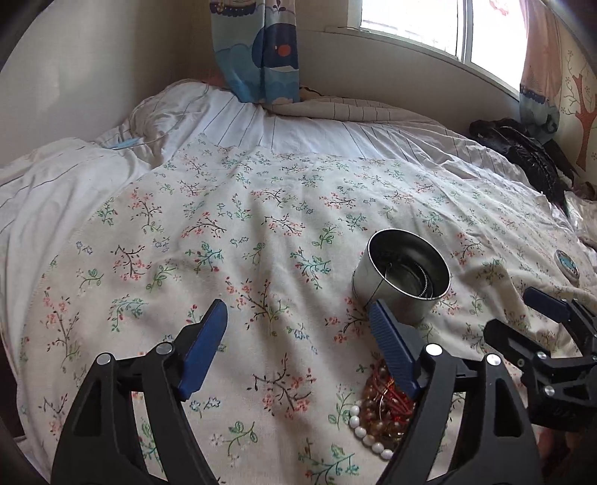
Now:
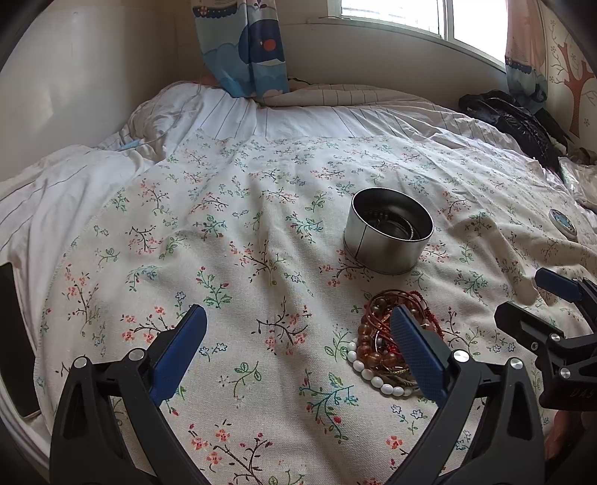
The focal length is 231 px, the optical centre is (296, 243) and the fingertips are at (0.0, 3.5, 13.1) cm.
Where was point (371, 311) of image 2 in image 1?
[378, 373]
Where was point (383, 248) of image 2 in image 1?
[395, 302]
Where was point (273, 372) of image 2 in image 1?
[270, 434]
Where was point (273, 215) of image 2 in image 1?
[276, 250]
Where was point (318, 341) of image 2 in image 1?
[321, 410]
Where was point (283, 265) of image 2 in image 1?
[286, 316]
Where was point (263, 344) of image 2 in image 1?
[260, 403]
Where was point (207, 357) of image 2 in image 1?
[198, 413]
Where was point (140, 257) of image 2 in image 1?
[125, 284]
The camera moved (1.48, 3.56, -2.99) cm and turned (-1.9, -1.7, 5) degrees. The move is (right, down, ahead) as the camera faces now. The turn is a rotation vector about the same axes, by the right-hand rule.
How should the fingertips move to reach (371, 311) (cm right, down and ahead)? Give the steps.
Same point in image 1: (378, 373)
Lens distortion: too large to triangulate
Depth by eye ~ 19.4 cm
Right of the camera ~ 6.8 cm
Down from the camera ~ 6.2 cm
From the fingertips = (right, down, depth) - fingertips = (6.8, 6.2, 19.4) - (0.0, 3.5, 13.1) = (6.8, 2.7, 6.3) cm
If I closed now, would that point be between the fingertips? no
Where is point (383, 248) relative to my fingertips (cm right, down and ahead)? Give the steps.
Same point in image 1: (395, 302)
Lens distortion: too large to triangulate
Depth by eye ~ 21.8 cm
Right of the camera ~ 8.6 cm
Down from the camera ~ 0.5 cm
From the fingertips = (right, down, depth) - fingertips = (8.6, 0.5, 21.8) - (0.0, 3.5, 13.1) = (8.6, -3.0, 8.7) cm
If I closed now, would that point be between the fingertips? no
